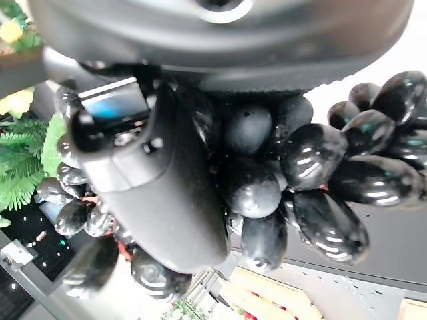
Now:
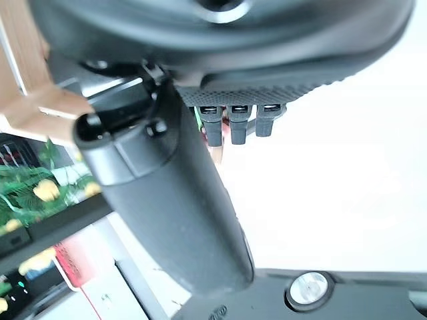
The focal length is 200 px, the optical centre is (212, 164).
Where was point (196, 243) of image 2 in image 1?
moved
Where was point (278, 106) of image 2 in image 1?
moved
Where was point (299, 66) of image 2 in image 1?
on the gripper
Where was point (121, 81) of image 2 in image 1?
moved
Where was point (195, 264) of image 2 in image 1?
moved
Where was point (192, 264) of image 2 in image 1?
moved
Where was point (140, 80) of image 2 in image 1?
moved
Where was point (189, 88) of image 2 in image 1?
moved
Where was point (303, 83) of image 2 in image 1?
on the gripper
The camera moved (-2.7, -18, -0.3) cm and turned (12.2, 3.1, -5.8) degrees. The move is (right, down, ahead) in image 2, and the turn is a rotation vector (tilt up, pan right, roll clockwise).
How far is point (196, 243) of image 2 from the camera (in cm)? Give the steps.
Same point in image 1: it moved, so can't triangulate
Depth ≈ 7.9 cm
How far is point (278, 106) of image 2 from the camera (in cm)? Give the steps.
Same point in image 1: it moved, so can't triangulate
Depth ≈ 12.0 cm
